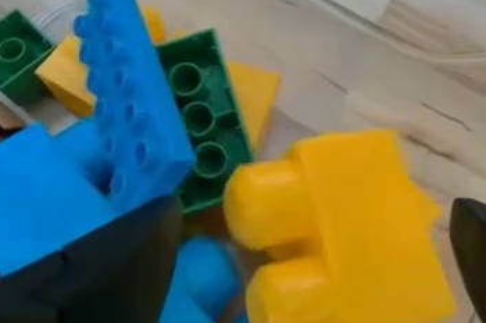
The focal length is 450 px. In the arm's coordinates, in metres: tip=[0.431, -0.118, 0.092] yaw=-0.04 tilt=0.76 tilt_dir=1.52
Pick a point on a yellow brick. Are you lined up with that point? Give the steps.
Yellow brick: at (338, 232)
Where the gripper would land, going straight down: (305, 241)
Error right in the picture ≈ 0.010 m
Error up in the picture ≈ 0.002 m
Picture right, in the arm's axes = (cos(yaw), sin(yaw)) = (cos(-0.04), sin(-0.04)) = (0.999, -0.040)
Picture up, in the arm's axes = (-sin(yaw), cos(yaw)) = (0.040, 0.999)
Move = error right · picture right + error up · picture up = 0.010 · (0.999, -0.040) + 0.002 · (0.040, 0.999) = (0.010, 0.002) m
New position = tip + move = (0.431, -0.118) + (0.010, 0.002) = (0.441, -0.116) m
Distance to move = √(0.010² + 0.002²) = 0.010 m
Lined up (within 0.02 m)? 0.010 < 0.02, so yes
